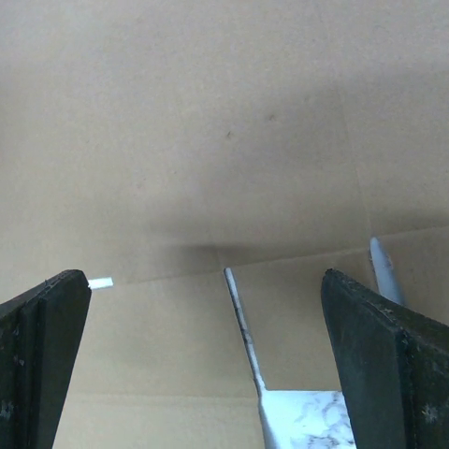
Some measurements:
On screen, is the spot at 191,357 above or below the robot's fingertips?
below
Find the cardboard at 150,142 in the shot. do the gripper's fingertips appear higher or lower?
lower
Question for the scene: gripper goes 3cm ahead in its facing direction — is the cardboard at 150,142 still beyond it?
yes
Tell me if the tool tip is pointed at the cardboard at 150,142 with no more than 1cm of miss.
no
